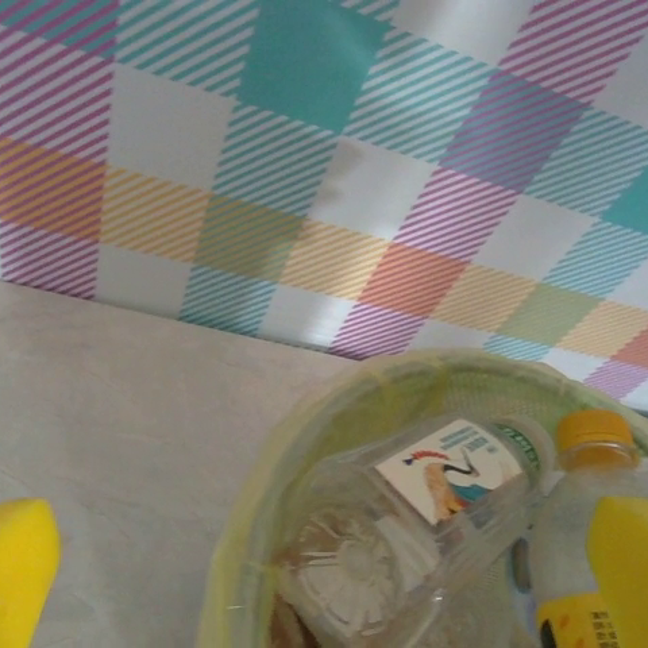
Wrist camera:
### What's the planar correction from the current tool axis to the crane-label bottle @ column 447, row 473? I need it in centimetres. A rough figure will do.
You'd move 5 cm to the right and 6 cm down.

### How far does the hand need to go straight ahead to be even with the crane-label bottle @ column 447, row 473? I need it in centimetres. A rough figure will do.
Roughly 8 cm.

